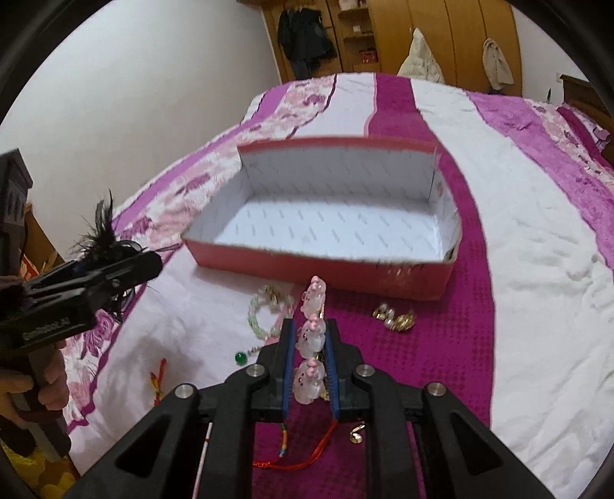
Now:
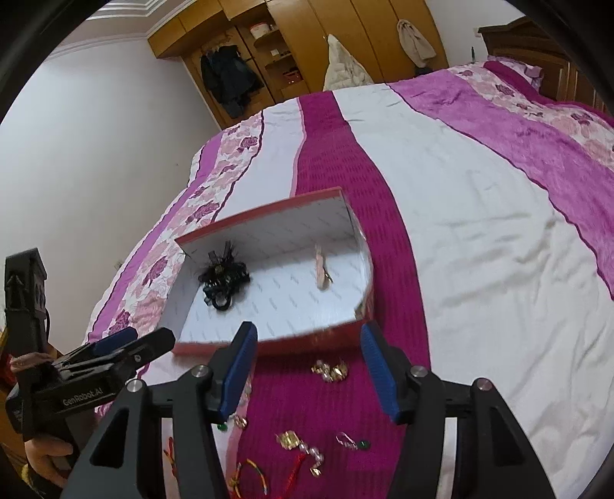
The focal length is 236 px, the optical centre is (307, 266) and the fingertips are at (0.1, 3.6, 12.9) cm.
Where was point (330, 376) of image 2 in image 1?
[393, 324]
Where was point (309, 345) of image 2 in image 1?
[383, 279]
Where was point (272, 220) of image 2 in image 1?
[354, 155]
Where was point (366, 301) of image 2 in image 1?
[457, 247]
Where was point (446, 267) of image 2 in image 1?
[513, 253]
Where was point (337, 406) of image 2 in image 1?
[397, 356]
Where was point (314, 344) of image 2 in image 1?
[388, 280]
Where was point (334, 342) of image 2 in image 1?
[408, 286]
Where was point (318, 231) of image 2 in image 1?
[396, 183]
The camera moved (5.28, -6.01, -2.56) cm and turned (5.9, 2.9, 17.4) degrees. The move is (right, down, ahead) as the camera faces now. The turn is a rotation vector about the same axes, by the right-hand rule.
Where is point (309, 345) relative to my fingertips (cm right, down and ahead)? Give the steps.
Match in image 1: (383, 279)
Lens distortion: small
Without the rotation = (383, 279) rotated by (-5.9, -2.9, -17.4) degrees = (375, 281)
Shift in x = 375 - 309 = 66 px
Pixels from centre = 375 - 307 = 68 px
Depth = (focal length * move right - pixels from centre * move ahead) / shift = (236 * 5.28 - 68 * (-2.56)) / 66 = (1246.08 - (-174.08)) / 66 = 1420.16 / 66 = 21.5 cm
Right of the camera ≈ 0.2 cm
Down from the camera ≈ 7.5 cm
Offset = (right, down, depth) - fingertips = (0.2, 7.5, 21.5) - (0.1, 3.6, 12.9) = (0.1, 3.9, 8.6) cm
Would closing now pinch that exact spot? no
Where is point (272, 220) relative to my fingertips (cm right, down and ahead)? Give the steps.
Match in image 1: (354, 155)
Lens distortion: too large to triangulate
Depth ≈ 30.6 cm
Right of the camera = (x - centre x) * depth / focal length = (272 - 307) * 30.6 / 236 = -4.5 cm
Down from the camera = (y - centre y) * depth / focal length = (220 - 266) * 30.6 / 236 = -6.0 cm
Offset = (right, down, depth) - fingertips = (-4.5, -6.0, 30.6) - (0.1, 3.6, 12.9) = (-4.6, -9.6, 17.7) cm
Would closing now pinch that exact spot? no
